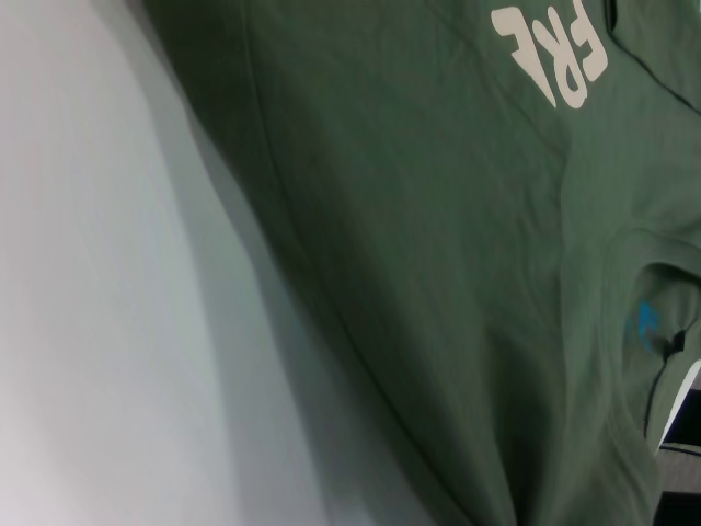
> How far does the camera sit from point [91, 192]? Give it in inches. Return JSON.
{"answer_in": 6.1}
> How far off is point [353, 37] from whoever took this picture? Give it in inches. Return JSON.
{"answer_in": 8.2}
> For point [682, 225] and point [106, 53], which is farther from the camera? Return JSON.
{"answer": "point [682, 225]"}
